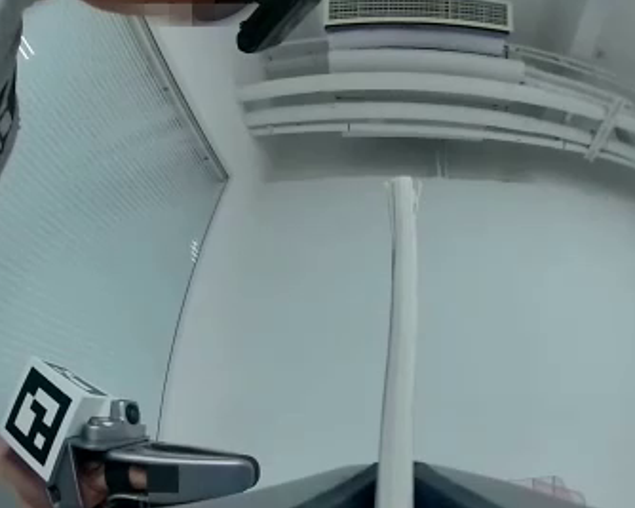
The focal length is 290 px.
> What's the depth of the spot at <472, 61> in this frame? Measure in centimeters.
106.7
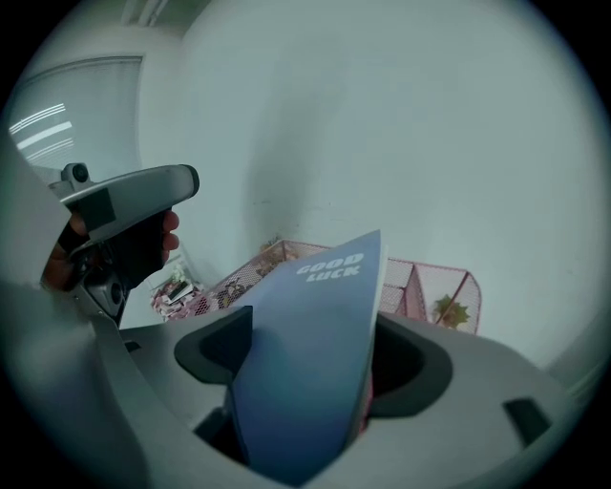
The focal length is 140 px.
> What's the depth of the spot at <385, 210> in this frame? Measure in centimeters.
31.1
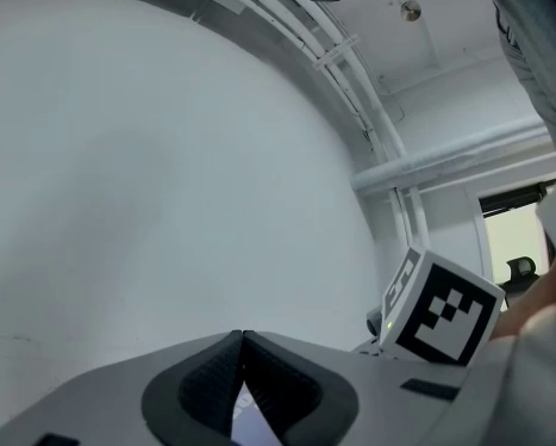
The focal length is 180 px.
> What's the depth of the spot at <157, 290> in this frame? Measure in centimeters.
29.8
